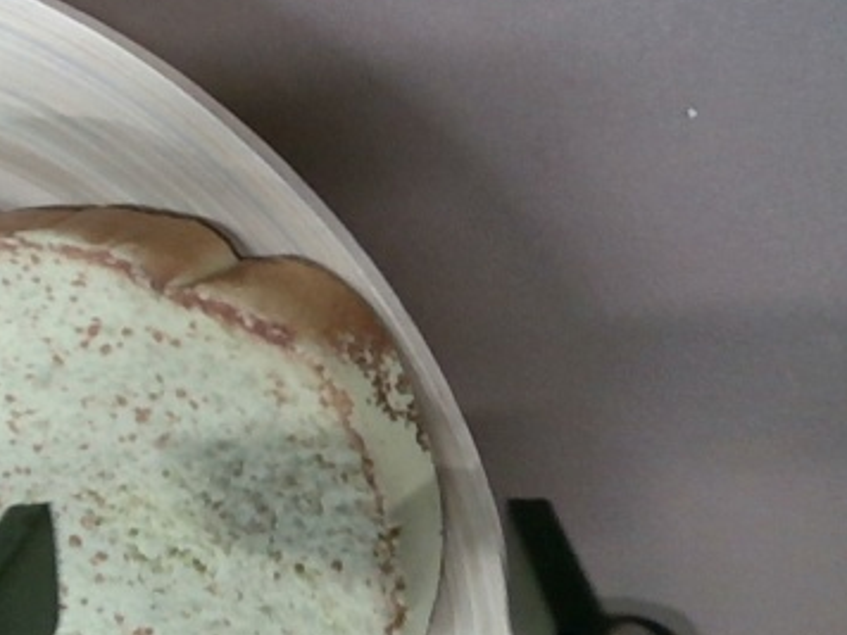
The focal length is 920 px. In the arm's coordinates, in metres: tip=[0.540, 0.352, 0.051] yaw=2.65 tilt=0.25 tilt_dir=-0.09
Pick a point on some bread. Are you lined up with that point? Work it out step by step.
Bread: pixel (101, 407)
Where the gripper would land: (280, 531)
Gap right in the image ≈ -0.029 m
Gap up in the image ≈ 0.025 m
Image right, in the arm's axes = (cos(yaw), sin(yaw)) = (cos(2.65), sin(2.65)) = (-0.882, 0.472)
Image up, in the arm's axes = (-sin(yaw), cos(yaw)) = (-0.472, -0.882)
Move = gap right × image right + gap up × image up = -0.029 × (-0.882, 0.472) + 0.025 × (-0.472, -0.882) = (0.014, -0.036) m
Goal = tip + move = (0.540, 0.352) + (0.014, -0.036) = (0.554, 0.316) m
Length of the move = √(0.014² + (-0.036)²) = 0.039 m
Lined up (within 0.02 m)? 0.039 ≥ 0.02, so no
